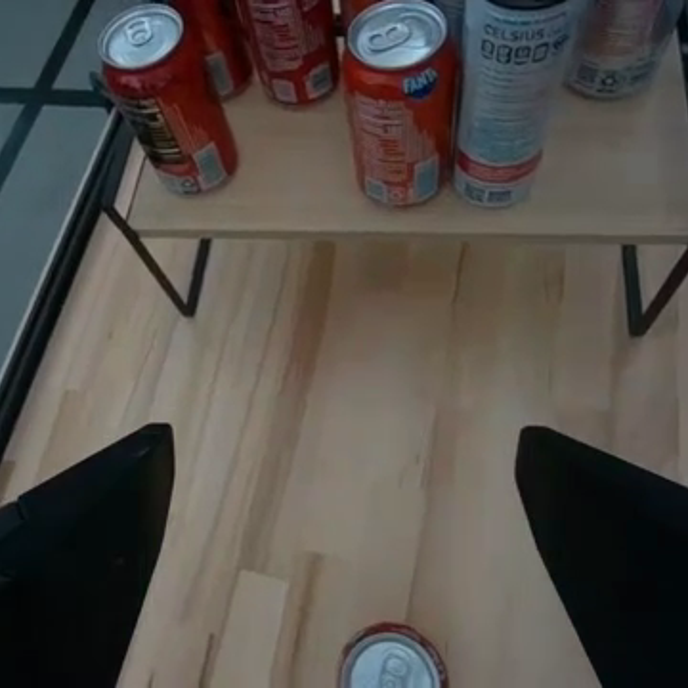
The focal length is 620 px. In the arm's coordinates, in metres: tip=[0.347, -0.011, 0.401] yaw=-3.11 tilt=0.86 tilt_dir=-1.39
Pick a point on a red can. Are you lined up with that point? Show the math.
Red can: pixel (390, 658)
Spot straight below the gripper: (400, 635)
Error right in the image ≈ -0.005 m
Error up in the image ≈ -0.021 m
Image right, in the arm's axes = (cos(yaw), sin(yaw)) = (cos(-3.11), sin(-3.11)) = (-1.000, -0.032)
Image up, in the arm's axes = (-sin(yaw), cos(yaw)) = (0.032, -1.000)
Move = error right × image right + error up × image up = -0.005 × (-1.000, -0.032) + (-0.021) × (0.032, -1.000) = (0.004, 0.021) m
Goal = tip + move = (0.347, -0.011) + (0.004, 0.021) = (0.351, 0.010) m
Distance to move = √(0.004² + 0.021²) = 0.021 m
Lined up (within 0.02 m)? 0.021 ≥ 0.02, so no
